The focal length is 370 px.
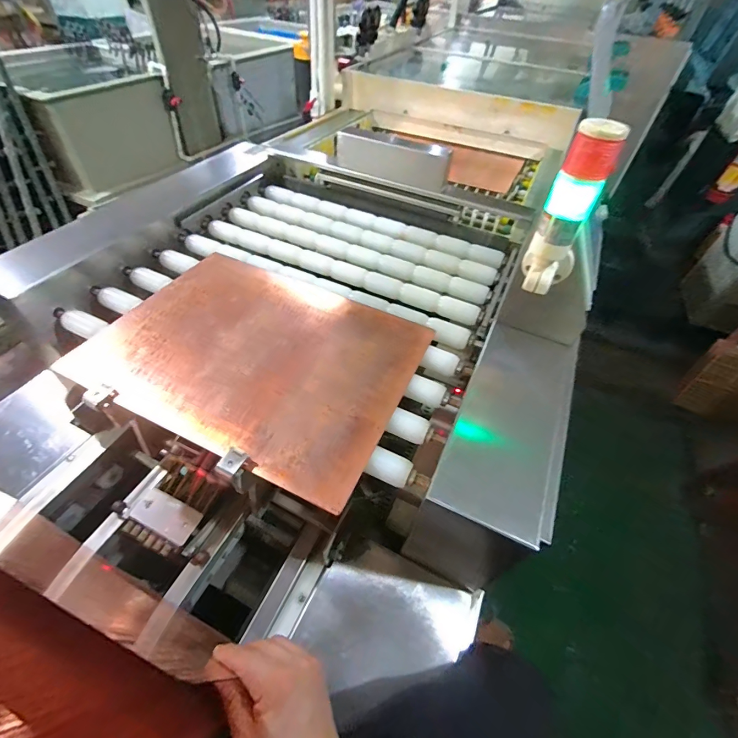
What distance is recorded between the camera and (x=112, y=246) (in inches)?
30.24

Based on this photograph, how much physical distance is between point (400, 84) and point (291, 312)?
4.025 feet

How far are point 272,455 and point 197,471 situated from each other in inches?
9.27

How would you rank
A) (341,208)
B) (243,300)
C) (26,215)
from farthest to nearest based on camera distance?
(26,215)
(341,208)
(243,300)

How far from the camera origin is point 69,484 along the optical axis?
701 millimetres

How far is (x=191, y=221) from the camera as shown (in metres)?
0.923

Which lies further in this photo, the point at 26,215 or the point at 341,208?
the point at 26,215

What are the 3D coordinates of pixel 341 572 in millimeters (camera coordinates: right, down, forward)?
(-49, 357, 641)

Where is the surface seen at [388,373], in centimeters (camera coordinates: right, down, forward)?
(3.4, 0.8, 64.2)

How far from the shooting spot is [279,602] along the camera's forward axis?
0.598 metres

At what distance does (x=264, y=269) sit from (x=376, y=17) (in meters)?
1.545

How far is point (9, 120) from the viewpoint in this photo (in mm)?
1660

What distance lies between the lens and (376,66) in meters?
1.690

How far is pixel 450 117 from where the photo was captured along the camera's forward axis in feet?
4.717

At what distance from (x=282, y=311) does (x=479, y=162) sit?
3.382 ft

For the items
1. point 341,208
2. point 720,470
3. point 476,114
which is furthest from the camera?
point 720,470

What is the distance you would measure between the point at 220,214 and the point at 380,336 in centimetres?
63.1

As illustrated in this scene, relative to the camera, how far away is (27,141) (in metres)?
1.741

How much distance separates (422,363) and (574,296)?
0.278 meters

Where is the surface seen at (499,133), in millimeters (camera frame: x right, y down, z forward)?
(485, -878, 1364)

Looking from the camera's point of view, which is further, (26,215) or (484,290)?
(26,215)

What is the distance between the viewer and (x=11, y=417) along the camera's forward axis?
30.84 inches

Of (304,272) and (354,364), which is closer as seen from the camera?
(354,364)
